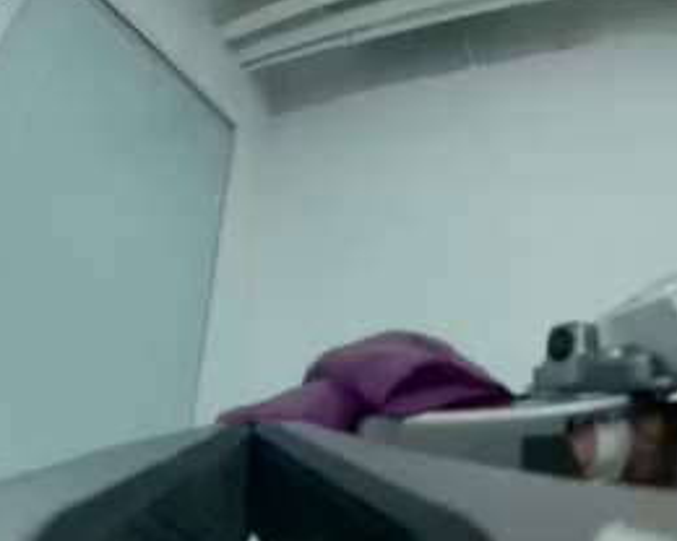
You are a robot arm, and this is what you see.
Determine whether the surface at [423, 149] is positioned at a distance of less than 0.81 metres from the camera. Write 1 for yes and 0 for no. 0
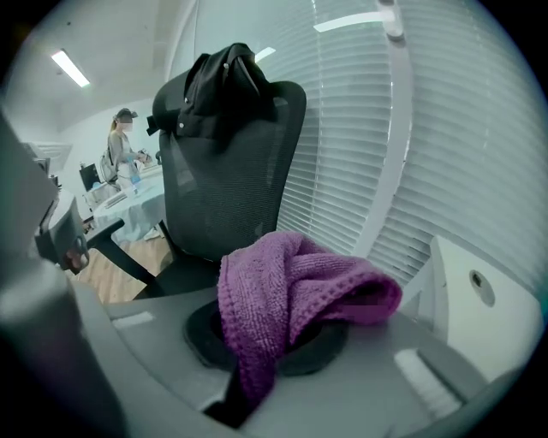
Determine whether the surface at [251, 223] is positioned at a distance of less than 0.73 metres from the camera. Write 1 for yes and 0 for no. 1
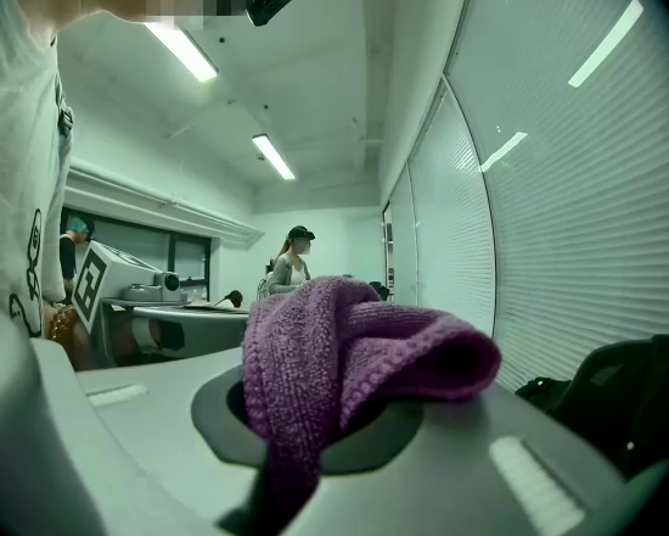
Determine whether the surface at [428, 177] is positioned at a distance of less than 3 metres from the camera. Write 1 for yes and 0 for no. 1
